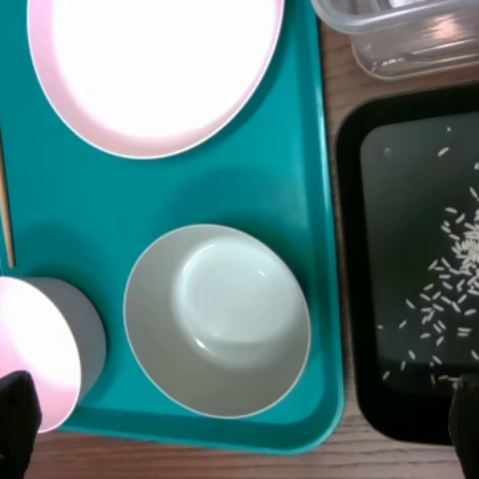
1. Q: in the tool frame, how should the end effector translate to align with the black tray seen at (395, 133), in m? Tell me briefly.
Approximately 0.09 meters to the right and 0.02 meters up.
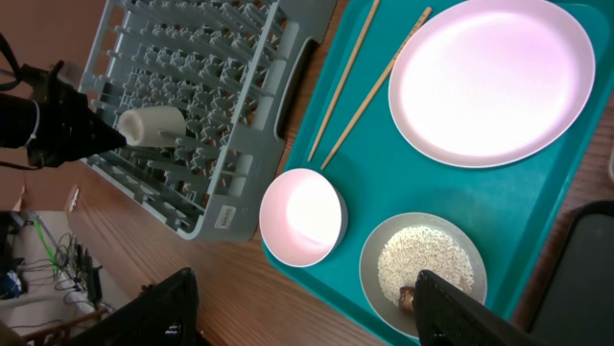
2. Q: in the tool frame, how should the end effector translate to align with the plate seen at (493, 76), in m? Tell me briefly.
Approximately 0.20 meters to the right and 0.03 meters up.
